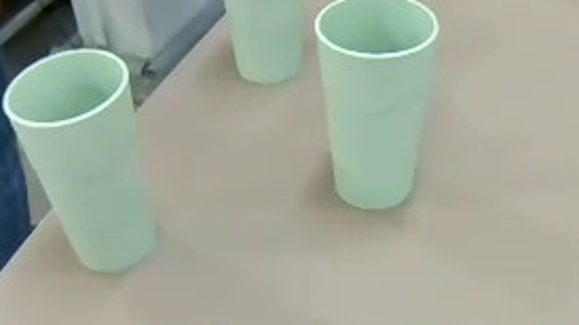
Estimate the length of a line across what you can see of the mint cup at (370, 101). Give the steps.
Physical span ≈ 7.6 cm
Edges: (327, 107), (429, 95)
Span in pixels = sqrt((429 - 327)^2 + (107 - 95)^2) = 103 px
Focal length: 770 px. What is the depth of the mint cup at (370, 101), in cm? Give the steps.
Depth = focal length * physical span / span in pixels = 770 * 7.6 / 103 = 56.8 cm
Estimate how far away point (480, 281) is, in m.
0.585
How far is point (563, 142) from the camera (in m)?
0.690
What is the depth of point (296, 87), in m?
0.749
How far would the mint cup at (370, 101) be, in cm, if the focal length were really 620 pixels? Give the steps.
Depth = focal length * physical span / span in pixels = 620 * 7.6 / 103 = 45.7 cm
